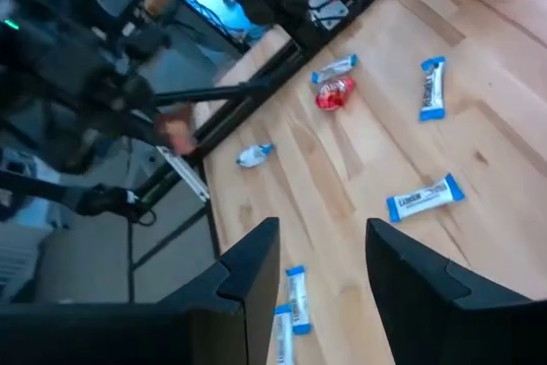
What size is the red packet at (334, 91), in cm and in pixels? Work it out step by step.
Physical span ~ 6.1 cm
Endpoints: (324, 108), (343, 77)
Span in pixels = sqrt((343 - 324)**2 + (108 - 77)**2) = 36 px
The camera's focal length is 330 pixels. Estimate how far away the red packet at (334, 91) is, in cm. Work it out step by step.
Distance from the camera = focal length * physical span / span in pixels = 330 * 6.1 / 36 = 55.9 cm
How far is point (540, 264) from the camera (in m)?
0.334
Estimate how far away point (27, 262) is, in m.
3.572
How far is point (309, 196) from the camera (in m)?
0.544
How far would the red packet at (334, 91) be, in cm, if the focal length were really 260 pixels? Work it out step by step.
Distance from the camera = focal length * physical span / span in pixels = 260 * 6.1 / 36 = 44.1 cm
